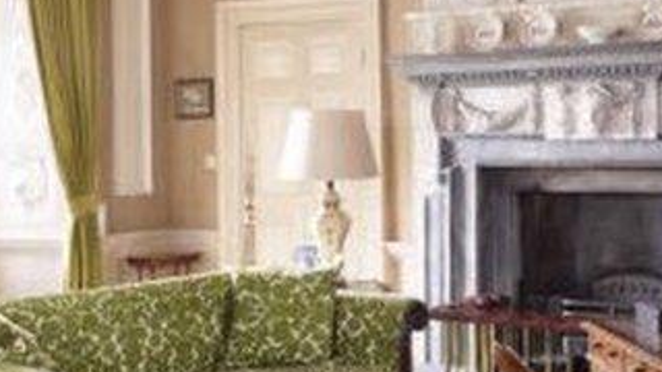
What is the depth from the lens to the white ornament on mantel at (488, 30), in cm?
659.0
